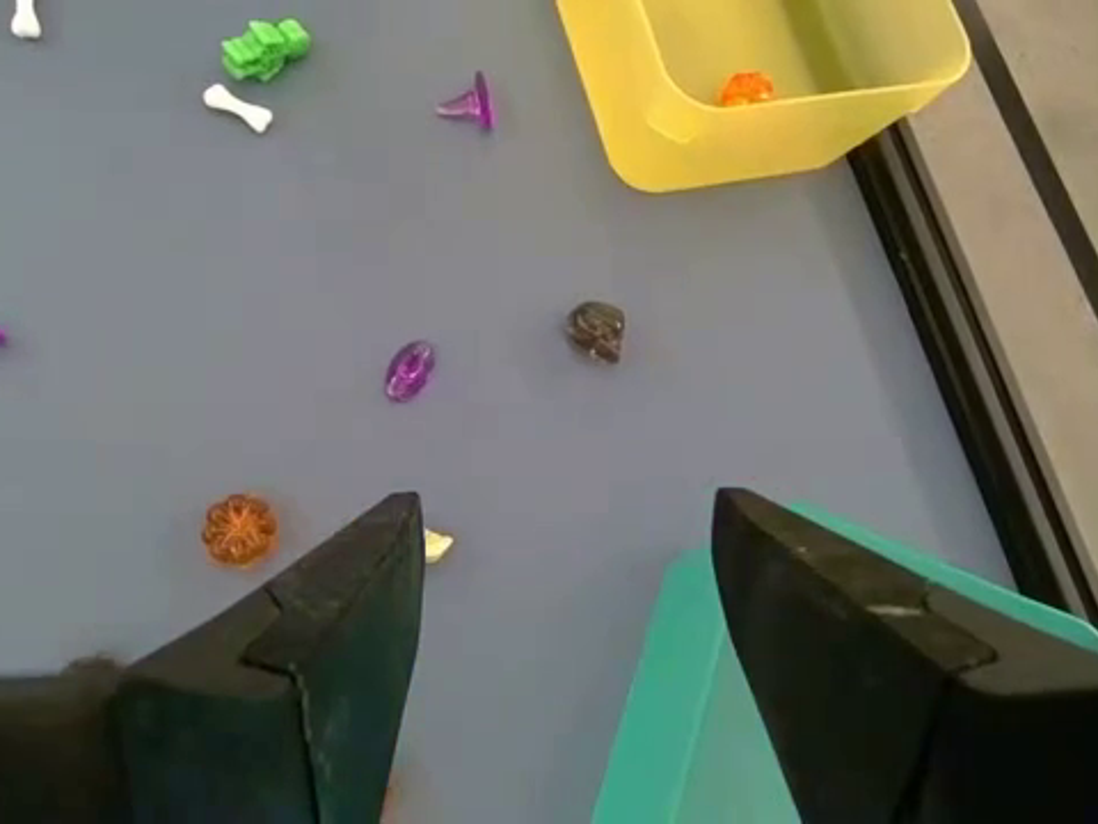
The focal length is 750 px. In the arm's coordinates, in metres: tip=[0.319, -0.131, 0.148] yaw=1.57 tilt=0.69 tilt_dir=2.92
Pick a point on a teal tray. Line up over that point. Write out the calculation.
Teal tray: pixel (682, 690)
Going straight down, the gripper lands at: (446, 603)
Error right in the picture ≈ 0.064 m
Error up in the picture ≈ -0.027 m
Picture right, in the arm's axes = (cos(yaw), sin(yaw)) = (cos(1.57), sin(1.57)) = (0.001, 1.000)
Picture up, in the arm's axes = (-sin(yaw), cos(yaw)) = (-1.000, 0.001)
Move = error right × picture right + error up × picture up = 0.064 × (0.001, 1.000) + (-0.027) × (-1.000, 0.001) = (0.027, 0.064) m
Goal = tip + move = (0.319, -0.131) + (0.027, 0.064) = (0.346, -0.067) m
Distance to move = √(0.027² + 0.064²) = 0.069 m
Lined up before the move (within 0.02 m)? 0.069 ≥ 0.02, so no
